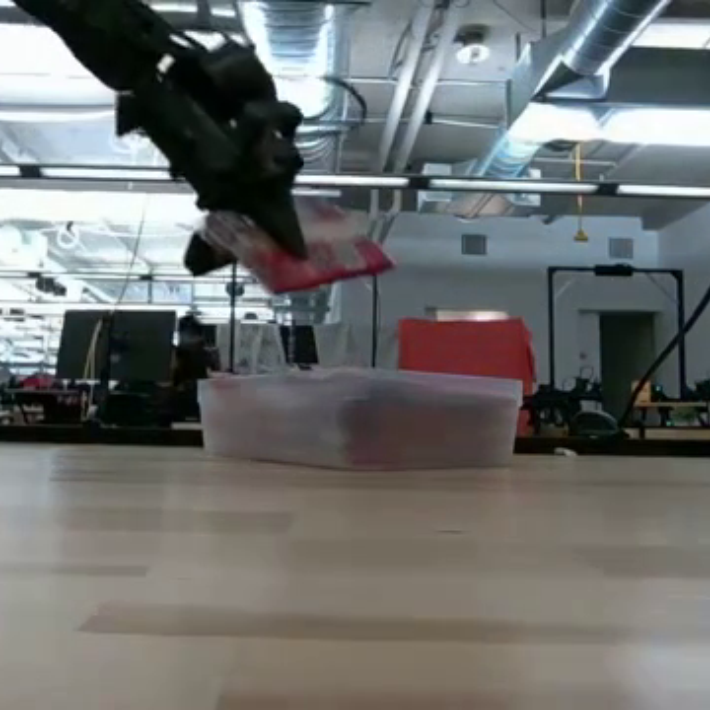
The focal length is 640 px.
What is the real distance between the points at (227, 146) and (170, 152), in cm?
5.5
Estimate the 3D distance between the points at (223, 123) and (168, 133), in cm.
5.1
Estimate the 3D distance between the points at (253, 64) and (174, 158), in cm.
13.0
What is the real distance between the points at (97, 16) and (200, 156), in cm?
13.7
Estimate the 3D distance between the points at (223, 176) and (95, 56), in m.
0.152
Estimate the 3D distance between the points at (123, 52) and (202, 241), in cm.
16.9
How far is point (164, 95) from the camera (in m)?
0.564
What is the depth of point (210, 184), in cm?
55.5
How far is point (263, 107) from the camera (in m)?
0.492
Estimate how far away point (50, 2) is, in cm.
52.5
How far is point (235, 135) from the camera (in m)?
0.507
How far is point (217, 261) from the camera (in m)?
0.631
